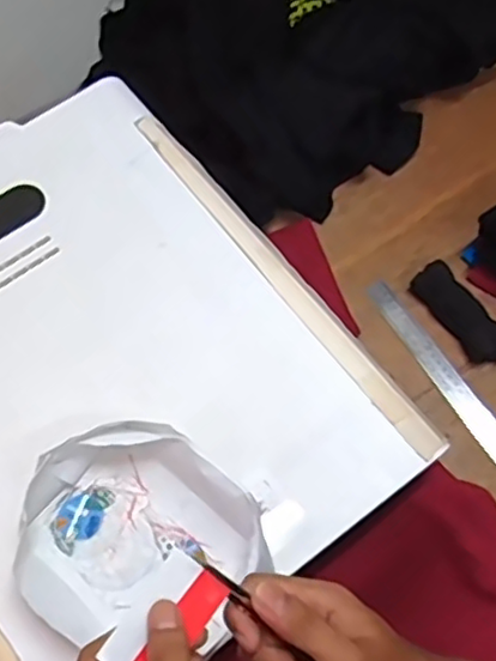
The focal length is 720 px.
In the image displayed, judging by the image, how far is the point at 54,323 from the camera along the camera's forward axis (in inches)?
25.44

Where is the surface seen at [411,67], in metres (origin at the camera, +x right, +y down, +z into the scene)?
(0.188, -0.301, 0.875)

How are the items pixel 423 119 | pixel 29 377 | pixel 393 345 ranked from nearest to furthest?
pixel 29 377 < pixel 393 345 < pixel 423 119

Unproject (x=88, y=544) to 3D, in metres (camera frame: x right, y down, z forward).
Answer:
(-0.126, 0.168, 0.554)

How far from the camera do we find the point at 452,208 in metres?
0.88

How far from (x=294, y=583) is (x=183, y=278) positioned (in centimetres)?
33.3

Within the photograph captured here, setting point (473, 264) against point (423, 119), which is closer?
point (473, 264)

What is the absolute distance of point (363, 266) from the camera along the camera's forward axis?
0.86 m

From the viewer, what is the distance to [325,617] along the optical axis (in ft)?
1.27

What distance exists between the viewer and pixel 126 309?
2.143 feet

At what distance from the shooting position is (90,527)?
0.56m

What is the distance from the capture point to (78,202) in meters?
0.69

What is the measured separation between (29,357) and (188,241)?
0.18 metres

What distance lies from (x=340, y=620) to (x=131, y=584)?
0.21 meters

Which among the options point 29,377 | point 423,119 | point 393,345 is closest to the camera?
point 29,377

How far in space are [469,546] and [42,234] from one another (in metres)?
0.49

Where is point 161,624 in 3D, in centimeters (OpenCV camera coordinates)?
(-4.5, 15.2, 36.2)

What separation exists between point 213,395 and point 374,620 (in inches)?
10.75

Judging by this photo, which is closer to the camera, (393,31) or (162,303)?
(162,303)

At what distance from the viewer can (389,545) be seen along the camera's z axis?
69.6cm

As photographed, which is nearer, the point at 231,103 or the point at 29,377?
the point at 29,377

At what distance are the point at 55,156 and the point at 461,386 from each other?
481mm

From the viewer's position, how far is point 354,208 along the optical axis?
88.5 centimetres
